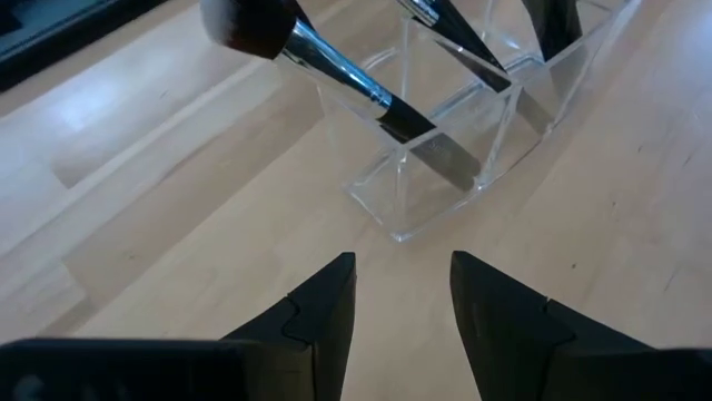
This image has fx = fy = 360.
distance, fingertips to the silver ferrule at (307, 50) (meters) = 0.074
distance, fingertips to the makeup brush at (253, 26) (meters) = 0.080
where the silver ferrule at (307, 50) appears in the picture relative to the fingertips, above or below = above
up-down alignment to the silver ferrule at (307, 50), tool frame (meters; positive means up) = 0.062
